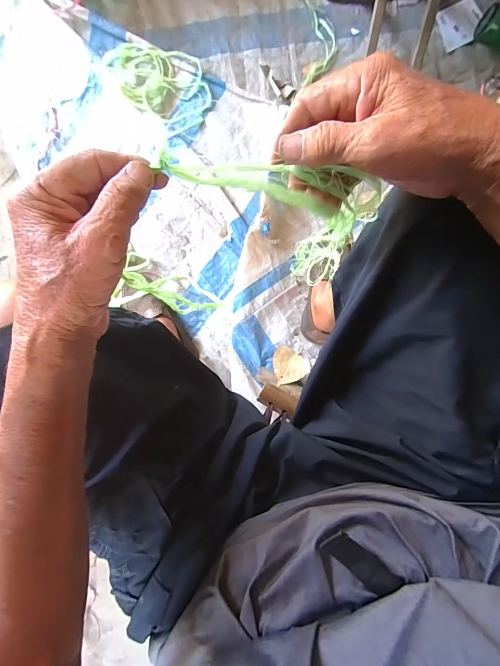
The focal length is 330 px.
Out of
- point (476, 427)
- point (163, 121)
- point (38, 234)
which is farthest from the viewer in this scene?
point (163, 121)

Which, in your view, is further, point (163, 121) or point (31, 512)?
point (163, 121)

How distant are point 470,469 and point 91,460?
35.8cm

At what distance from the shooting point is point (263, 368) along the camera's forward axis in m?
0.781

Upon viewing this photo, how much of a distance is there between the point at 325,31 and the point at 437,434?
1042mm

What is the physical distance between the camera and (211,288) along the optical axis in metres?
0.805

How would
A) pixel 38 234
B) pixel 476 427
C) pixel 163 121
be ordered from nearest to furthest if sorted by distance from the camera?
pixel 38 234
pixel 476 427
pixel 163 121

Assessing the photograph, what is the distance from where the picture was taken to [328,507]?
0.294 metres

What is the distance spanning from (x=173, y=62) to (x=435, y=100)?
90.9cm

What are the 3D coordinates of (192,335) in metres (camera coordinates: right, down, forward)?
(-0.141, 0.006, 0.804)

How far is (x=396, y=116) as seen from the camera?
0.649 feet

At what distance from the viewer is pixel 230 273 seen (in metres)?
0.810

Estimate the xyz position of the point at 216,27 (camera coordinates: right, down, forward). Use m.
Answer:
(-0.090, -0.823, 0.878)

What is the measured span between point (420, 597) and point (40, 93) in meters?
1.259

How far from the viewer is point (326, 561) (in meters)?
0.276

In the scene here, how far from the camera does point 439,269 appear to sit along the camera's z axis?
0.911 feet

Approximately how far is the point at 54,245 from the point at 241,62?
950 millimetres

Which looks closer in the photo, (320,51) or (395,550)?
(395,550)

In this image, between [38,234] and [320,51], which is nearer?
[38,234]

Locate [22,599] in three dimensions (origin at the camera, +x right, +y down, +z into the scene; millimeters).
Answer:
(-138, 161, 197)

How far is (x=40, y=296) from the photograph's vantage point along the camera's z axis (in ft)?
0.613

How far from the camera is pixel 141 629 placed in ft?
1.088
